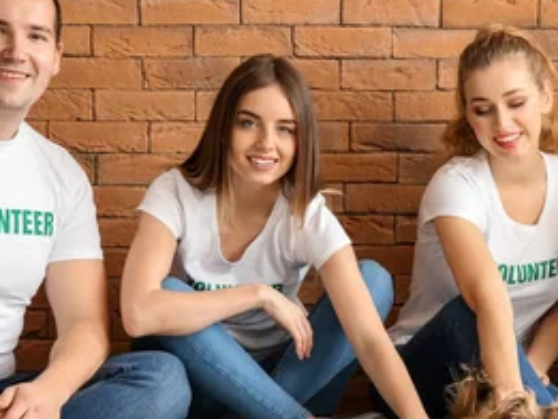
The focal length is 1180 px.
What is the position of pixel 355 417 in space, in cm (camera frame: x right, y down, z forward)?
(20, 55, 311)

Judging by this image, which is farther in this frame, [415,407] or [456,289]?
[456,289]

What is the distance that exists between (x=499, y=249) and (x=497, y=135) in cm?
29

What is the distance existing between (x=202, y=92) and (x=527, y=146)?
0.97 meters

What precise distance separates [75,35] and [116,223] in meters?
0.53

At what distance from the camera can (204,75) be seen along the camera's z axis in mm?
3362

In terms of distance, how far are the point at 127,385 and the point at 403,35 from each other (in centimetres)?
135

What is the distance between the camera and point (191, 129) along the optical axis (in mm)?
3386

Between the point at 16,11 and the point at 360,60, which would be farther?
the point at 360,60

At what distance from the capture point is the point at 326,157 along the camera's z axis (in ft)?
11.1

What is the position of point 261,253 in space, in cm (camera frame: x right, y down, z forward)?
(-4, 11, 289)

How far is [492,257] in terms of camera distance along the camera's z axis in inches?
113

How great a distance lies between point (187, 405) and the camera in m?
2.66

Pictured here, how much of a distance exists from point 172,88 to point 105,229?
0.44m

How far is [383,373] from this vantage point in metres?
2.59

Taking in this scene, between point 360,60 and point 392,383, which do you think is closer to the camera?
point 392,383

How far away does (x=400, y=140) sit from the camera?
3374 mm

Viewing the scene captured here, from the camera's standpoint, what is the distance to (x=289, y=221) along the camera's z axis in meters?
2.87

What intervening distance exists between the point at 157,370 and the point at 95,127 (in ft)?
3.36

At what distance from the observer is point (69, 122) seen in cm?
338

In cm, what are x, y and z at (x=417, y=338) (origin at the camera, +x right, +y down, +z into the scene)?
(34, 32, 287)
